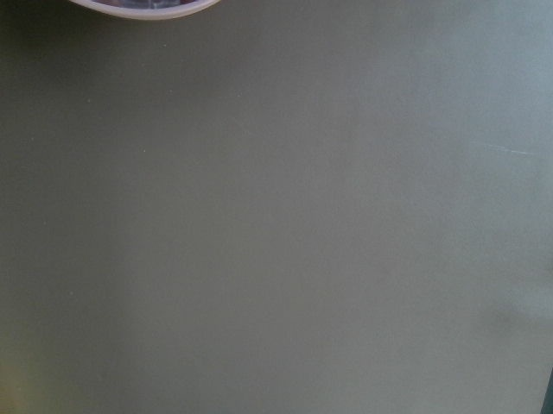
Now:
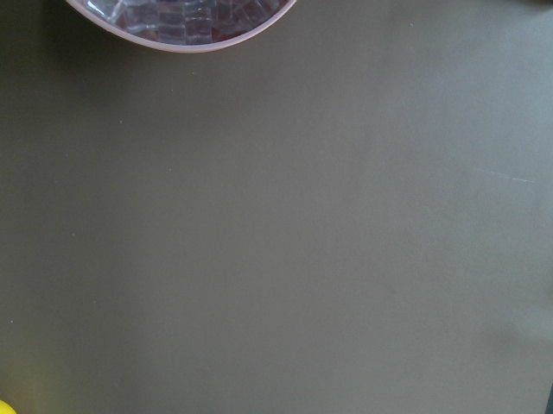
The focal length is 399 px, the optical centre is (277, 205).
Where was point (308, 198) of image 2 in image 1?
[294, 178]
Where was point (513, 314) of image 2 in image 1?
[512, 293]
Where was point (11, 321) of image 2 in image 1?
out of view
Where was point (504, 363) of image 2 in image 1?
[503, 343]
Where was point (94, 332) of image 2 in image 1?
[72, 325]
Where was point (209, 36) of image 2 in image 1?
[176, 1]
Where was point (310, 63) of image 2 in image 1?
[291, 31]
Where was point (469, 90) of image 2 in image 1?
[464, 57]
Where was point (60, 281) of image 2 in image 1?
[31, 273]
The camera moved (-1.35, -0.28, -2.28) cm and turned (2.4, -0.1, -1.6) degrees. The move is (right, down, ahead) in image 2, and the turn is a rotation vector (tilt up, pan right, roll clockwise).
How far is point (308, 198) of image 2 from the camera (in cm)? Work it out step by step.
Same point in image 1: (294, 178)
Lens distortion: small
Without the rotation = (294, 178) rotated by (-2.4, 0.1, 1.6) degrees = (295, 195)
Disparity in x = 295 - 308 = -13 px
Pixels from centre = 295 - 277 = 18 px
Depth = (focal length * move right - pixels from centre * move ahead) / disparity = (399 * (-1.35) - 18 * (-2.28)) / (-13) = (-538.65 - (-41.04)) / (-13) = -497.61 / (-13) = 38.3 cm
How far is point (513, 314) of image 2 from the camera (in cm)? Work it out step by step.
Same point in image 1: (512, 293)
Lens distortion: small
Without the rotation = (512, 293) rotated by (-2.4, 0.1, 1.6) degrees = (513, 317)
Disparity in y = 317 - 314 = 3 px, too small to triangulate
Estimated depth ≈ 45.2 cm
